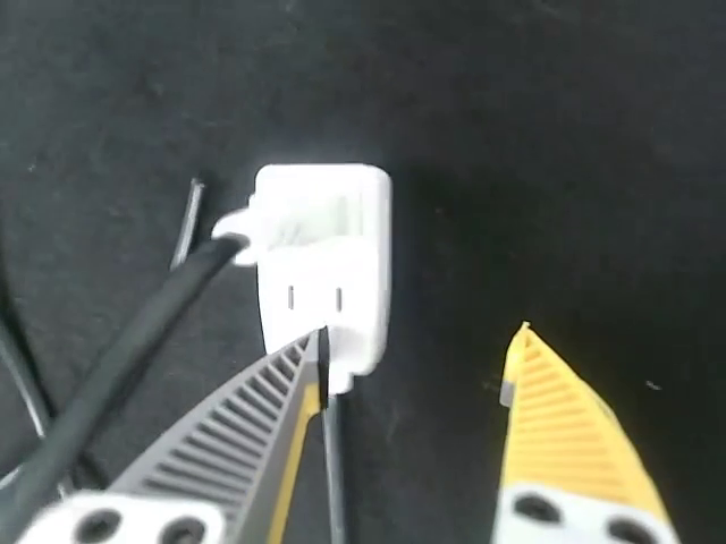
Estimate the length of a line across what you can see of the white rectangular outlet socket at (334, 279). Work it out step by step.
Physical span ≈ 3.4 cm
Edge pixels: (258, 279), (389, 279)
Span in the image = 389 - 258 = 131 px
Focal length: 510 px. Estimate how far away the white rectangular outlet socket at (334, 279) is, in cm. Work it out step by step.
Depth = focal length * physical span / span in the image = 510 * 3.4 / 131 = 13.2 cm
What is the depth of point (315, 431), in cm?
14.6
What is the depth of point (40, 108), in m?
0.15
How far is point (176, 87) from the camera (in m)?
0.14
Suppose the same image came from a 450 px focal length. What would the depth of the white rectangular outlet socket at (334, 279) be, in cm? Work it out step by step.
Depth = focal length * physical span / span in the image = 450 * 3.4 / 131 = 11.7 cm
